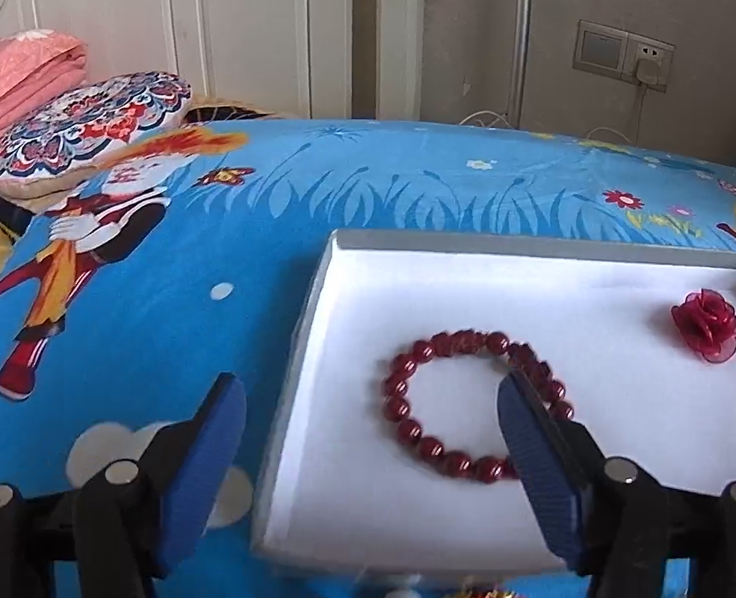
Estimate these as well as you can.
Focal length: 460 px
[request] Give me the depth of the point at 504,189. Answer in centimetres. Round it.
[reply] 35 centimetres
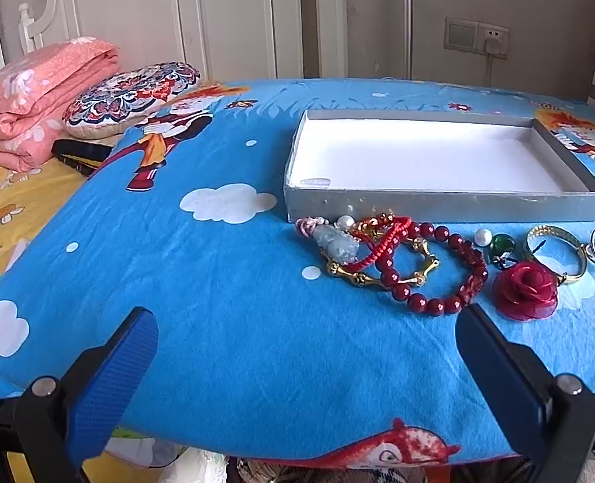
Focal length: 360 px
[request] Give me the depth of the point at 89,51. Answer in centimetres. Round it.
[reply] 96 centimetres
